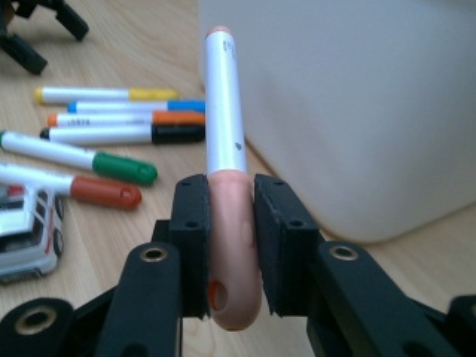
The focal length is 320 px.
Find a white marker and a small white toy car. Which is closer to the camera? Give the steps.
White marker: at (225, 112), depth ≈ 13.2 cm
Small white toy car: at (15, 226), depth ≈ 16.3 cm
Comparison: 13.2 < 16.3
Closer to the camera: white marker
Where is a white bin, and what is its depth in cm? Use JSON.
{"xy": [365, 112], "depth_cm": 15.0}
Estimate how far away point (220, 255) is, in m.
0.09
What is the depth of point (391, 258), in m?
0.20
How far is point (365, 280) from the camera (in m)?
0.06
